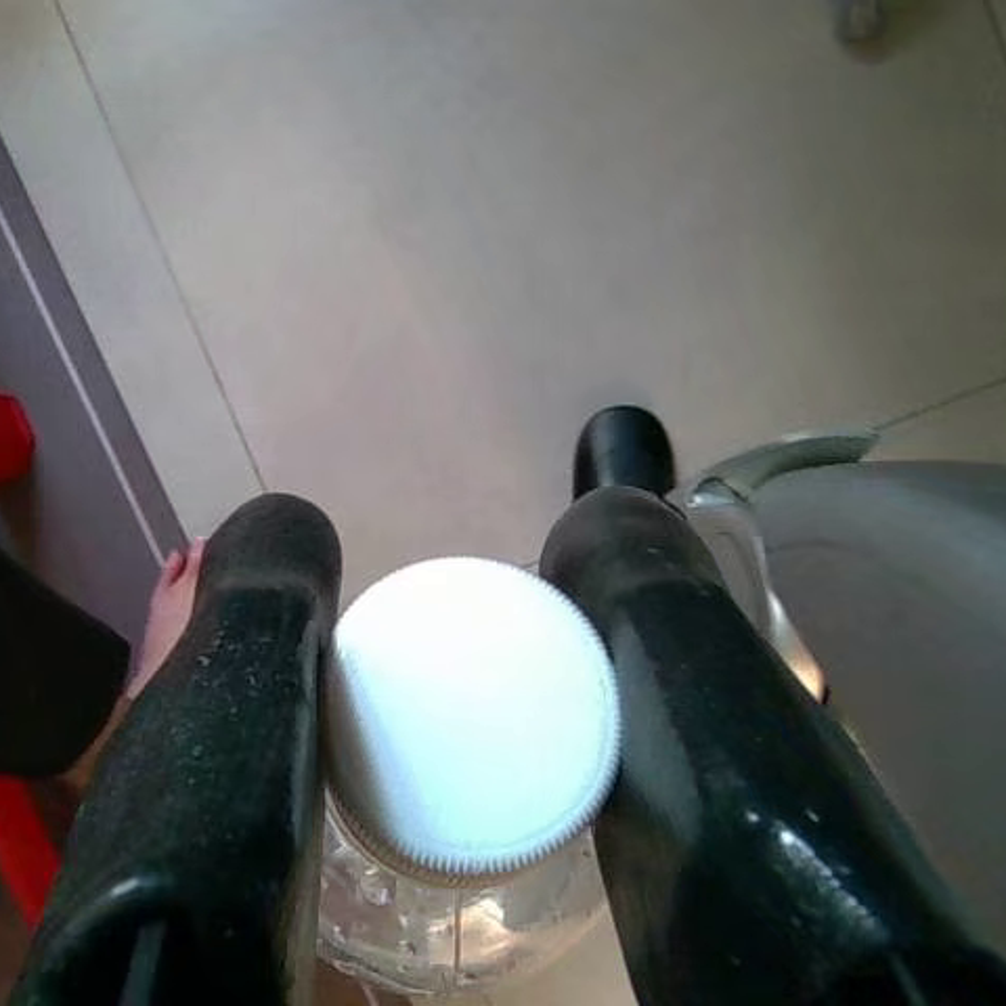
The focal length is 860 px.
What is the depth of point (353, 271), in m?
0.640
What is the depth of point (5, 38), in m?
0.683
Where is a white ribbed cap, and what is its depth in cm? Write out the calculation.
Pixel: (470, 690)
Endpoints: (472, 558), (472, 877)
Span in the image = 877 - 558 = 319 px
True span ≈ 2.8 cm
Distance from the camera = focal length * true span / span in the image = 860 * 2.8 / 319 = 7.5 cm
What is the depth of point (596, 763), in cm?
7.2
